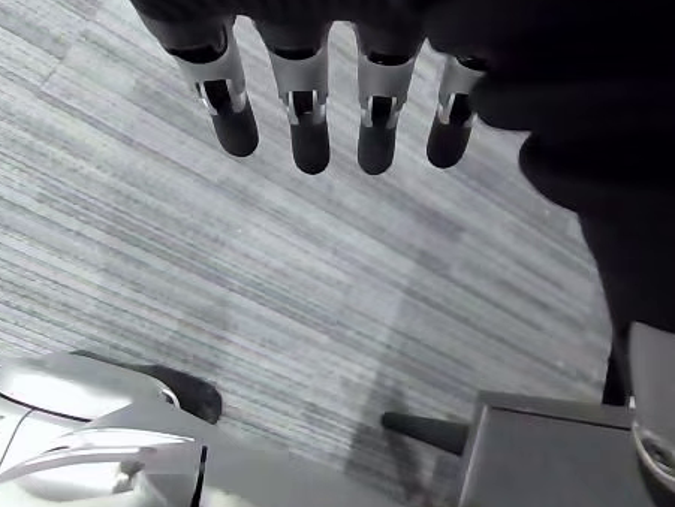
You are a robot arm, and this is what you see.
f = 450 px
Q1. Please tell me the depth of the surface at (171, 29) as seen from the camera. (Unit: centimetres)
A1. I'd estimate 9.3 cm.

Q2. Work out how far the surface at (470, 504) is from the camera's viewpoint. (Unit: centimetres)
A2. About 40.8 cm.

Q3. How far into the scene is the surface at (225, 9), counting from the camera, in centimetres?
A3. That's 8.3 cm.

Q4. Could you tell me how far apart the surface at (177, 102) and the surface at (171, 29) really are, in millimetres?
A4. About 617 mm.

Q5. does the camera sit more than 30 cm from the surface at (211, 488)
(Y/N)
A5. N.

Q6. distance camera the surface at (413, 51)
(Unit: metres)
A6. About 0.114 m from the camera.

